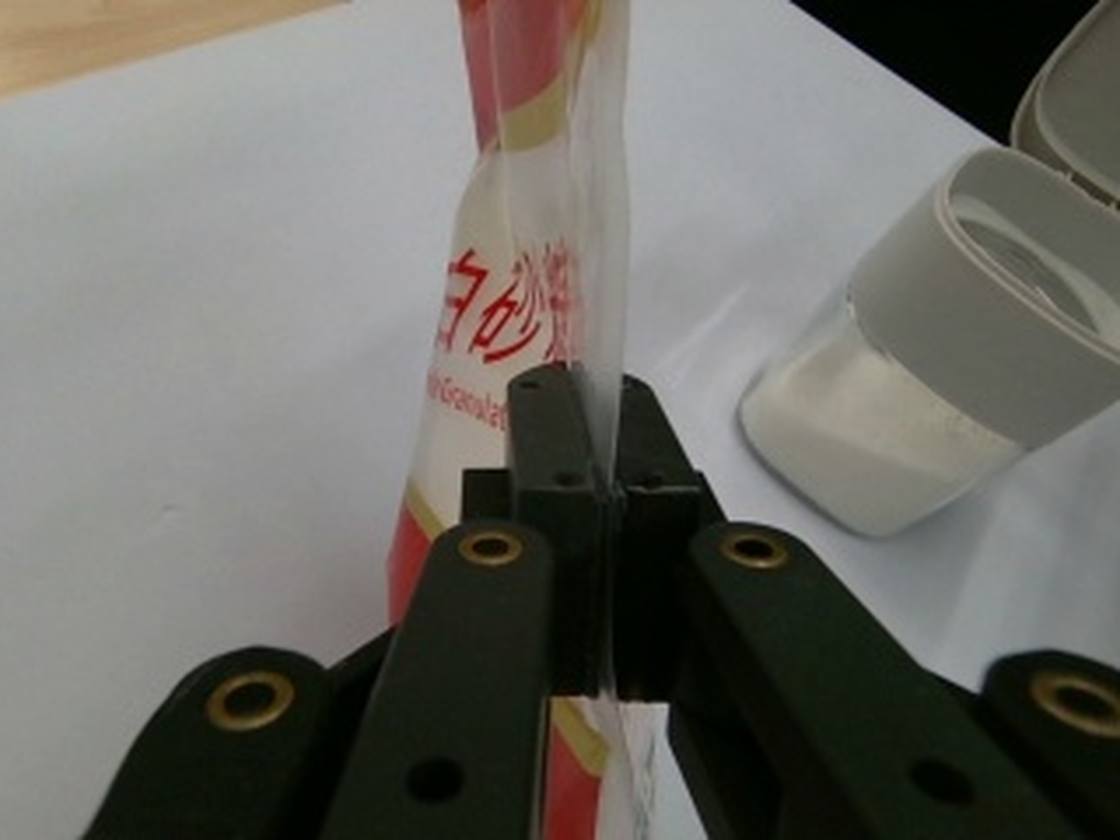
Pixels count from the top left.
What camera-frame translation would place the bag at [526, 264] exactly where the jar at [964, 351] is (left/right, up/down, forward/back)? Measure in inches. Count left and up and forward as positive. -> [-4.6, -0.4, 2.3]
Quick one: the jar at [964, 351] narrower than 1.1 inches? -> No
